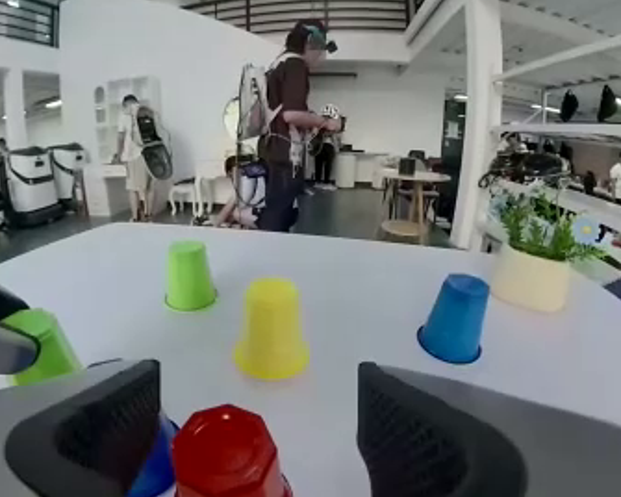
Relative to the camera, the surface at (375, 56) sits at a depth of 428 cm.
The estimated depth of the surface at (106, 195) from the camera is 328 cm.
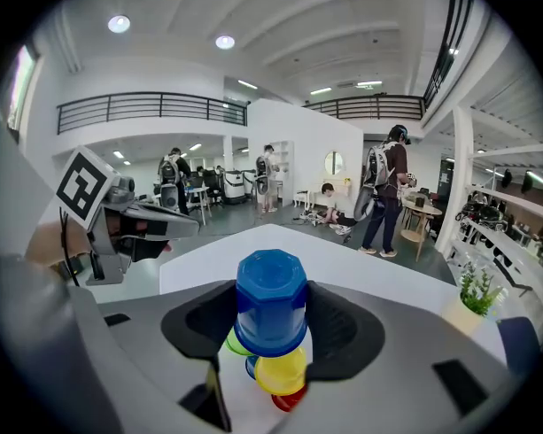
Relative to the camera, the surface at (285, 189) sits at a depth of 404 cm.
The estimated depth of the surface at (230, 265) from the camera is 47 cm.
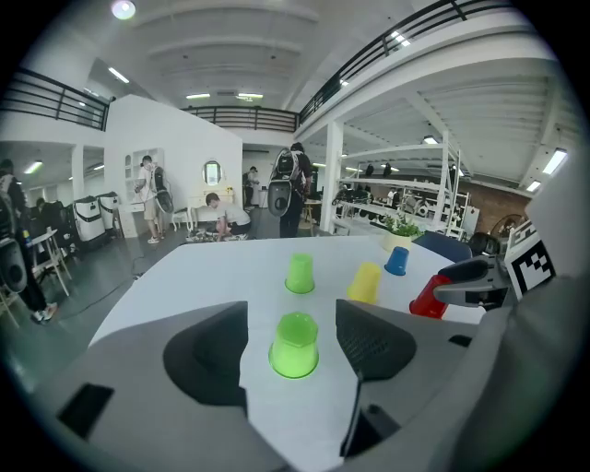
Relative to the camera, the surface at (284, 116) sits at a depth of 432 cm.
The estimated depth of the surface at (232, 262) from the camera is 42 cm.
